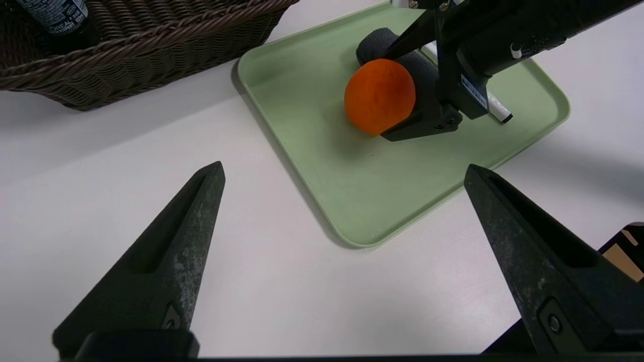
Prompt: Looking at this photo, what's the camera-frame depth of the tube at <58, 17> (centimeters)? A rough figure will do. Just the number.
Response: 30

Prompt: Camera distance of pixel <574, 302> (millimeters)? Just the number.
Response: 70

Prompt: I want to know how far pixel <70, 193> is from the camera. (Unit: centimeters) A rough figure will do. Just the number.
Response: 31

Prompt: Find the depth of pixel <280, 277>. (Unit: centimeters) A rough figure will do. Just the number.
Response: 31

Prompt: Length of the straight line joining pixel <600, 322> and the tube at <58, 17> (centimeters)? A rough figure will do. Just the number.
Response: 42

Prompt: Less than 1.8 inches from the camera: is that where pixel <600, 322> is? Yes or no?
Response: no

